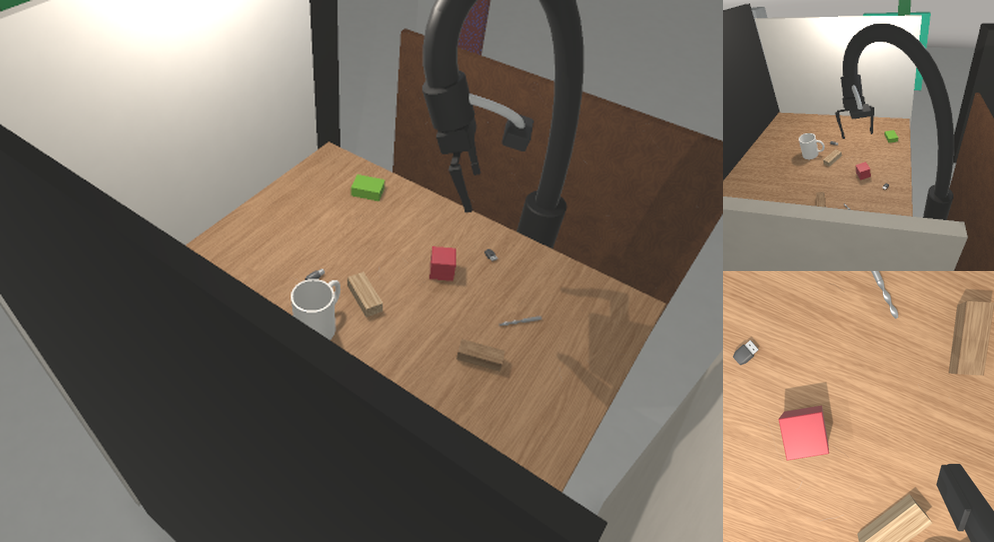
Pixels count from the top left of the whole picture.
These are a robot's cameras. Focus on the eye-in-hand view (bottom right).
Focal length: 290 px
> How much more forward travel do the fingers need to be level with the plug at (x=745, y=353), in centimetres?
22.6 cm
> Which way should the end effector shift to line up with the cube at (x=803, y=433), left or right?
Left
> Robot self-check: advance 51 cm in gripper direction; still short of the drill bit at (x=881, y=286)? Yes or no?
No
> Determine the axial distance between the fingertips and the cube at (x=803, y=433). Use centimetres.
16.2 cm
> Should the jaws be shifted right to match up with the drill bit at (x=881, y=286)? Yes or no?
Yes
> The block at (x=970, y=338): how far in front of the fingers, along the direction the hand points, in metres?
0.222 m
